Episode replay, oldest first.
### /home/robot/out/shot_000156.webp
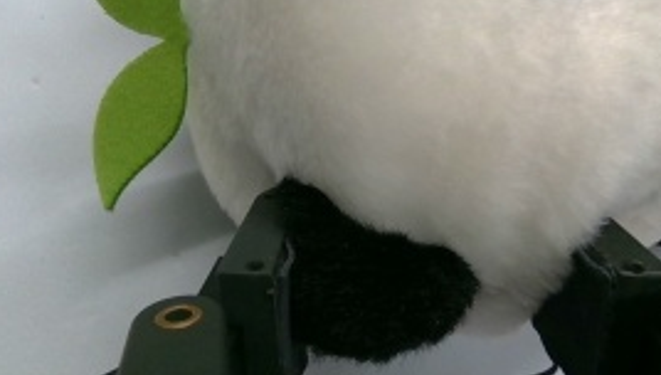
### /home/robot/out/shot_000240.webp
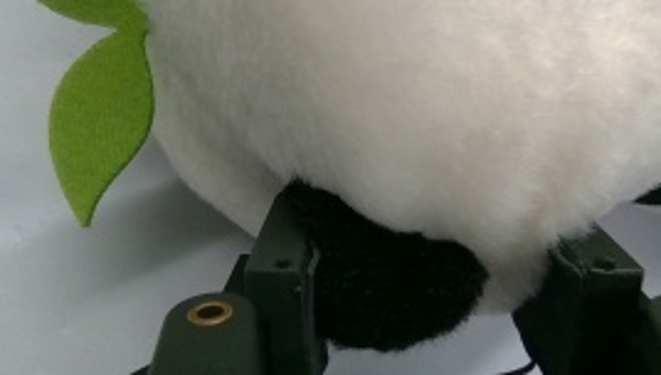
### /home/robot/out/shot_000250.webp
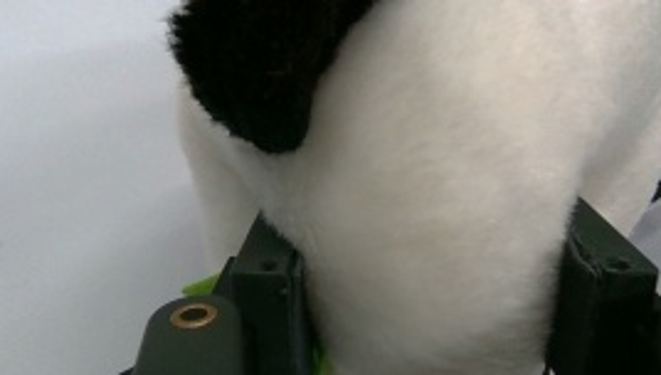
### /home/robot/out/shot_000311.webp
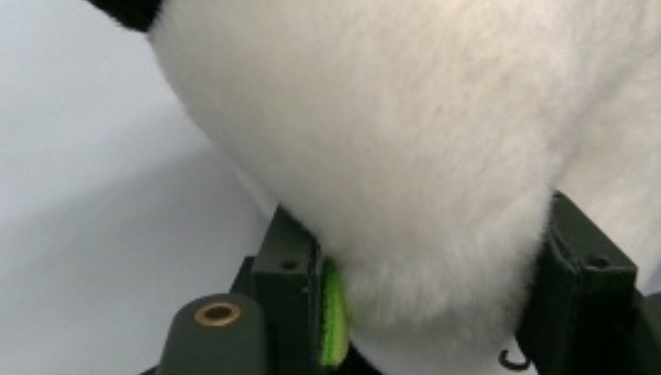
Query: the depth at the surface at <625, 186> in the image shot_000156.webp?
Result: around 73 millimetres
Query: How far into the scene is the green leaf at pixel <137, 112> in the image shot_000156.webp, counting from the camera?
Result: around 100 millimetres
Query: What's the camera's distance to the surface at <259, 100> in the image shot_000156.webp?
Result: around 86 millimetres
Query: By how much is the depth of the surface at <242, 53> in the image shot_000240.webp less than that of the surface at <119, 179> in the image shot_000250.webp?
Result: 98 millimetres
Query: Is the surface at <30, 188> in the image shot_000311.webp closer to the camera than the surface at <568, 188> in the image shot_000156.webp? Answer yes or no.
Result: no
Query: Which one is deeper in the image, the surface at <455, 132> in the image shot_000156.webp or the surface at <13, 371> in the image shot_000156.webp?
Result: the surface at <13, 371> in the image shot_000156.webp
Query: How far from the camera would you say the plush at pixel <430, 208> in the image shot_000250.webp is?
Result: around 75 millimetres
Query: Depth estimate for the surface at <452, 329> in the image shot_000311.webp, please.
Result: around 88 millimetres
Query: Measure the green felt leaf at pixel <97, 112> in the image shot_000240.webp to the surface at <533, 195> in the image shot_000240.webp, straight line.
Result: around 76 millimetres
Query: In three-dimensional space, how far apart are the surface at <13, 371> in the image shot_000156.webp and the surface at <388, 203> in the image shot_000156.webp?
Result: around 88 millimetres
